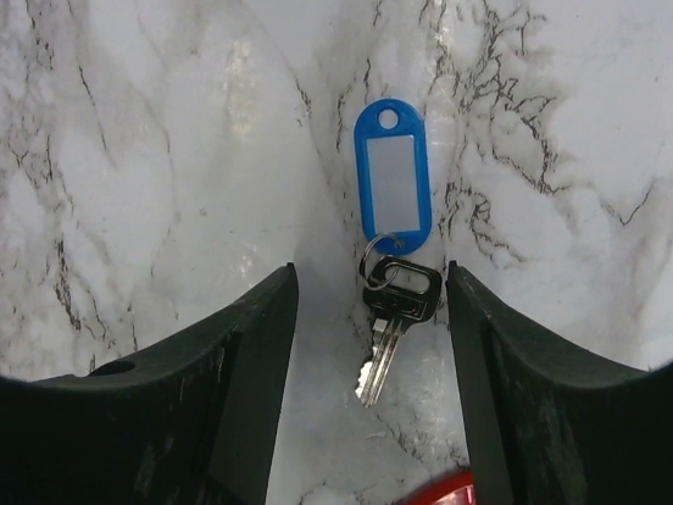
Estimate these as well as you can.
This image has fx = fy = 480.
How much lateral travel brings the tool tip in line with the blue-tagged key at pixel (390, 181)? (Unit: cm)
0.6 right

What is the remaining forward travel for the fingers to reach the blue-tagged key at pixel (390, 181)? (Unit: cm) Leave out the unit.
2.5

